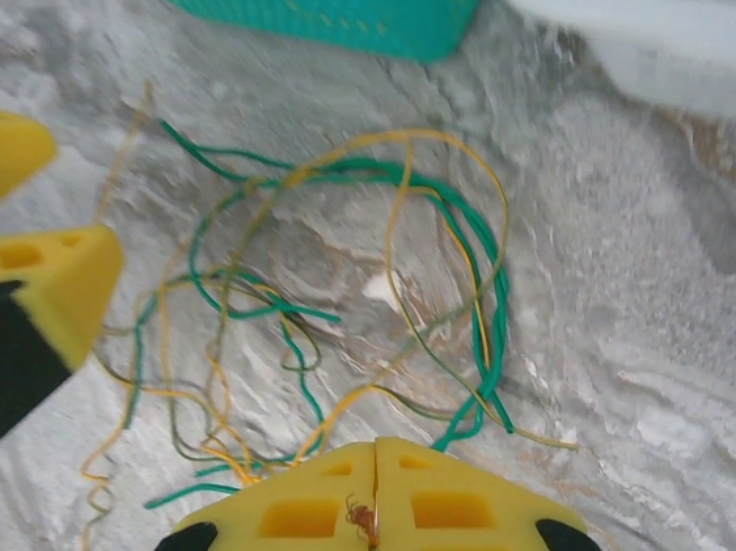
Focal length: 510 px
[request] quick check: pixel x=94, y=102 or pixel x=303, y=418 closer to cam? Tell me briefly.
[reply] Pixel x=303, y=418 is closer to the camera.
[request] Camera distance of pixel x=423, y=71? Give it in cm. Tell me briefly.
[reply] 27.1cm or so.
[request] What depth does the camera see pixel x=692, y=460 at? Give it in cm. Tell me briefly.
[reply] It's 19.0cm away.
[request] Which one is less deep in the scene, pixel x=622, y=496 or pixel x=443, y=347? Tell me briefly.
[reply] The closer one is pixel x=622, y=496.
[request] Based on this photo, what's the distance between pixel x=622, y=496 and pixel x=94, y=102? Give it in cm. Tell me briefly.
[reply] Best guess: 40.4cm.
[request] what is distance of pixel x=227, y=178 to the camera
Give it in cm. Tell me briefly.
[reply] It's 30.6cm away.
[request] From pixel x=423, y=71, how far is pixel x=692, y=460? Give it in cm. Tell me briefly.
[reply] Around 21.6cm.
